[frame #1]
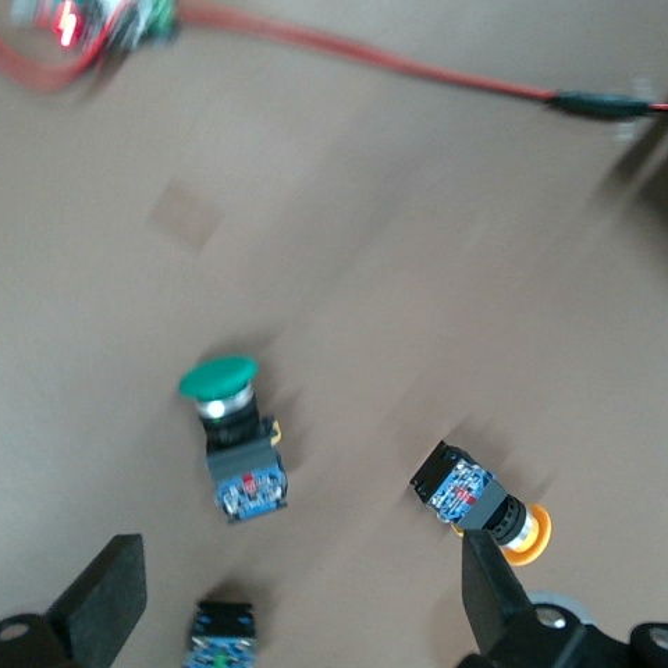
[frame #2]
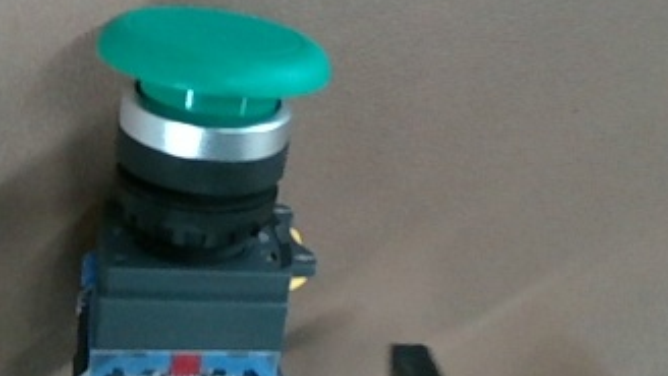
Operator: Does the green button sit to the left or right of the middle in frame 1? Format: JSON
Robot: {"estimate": "left"}
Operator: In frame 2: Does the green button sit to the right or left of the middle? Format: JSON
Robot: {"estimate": "left"}
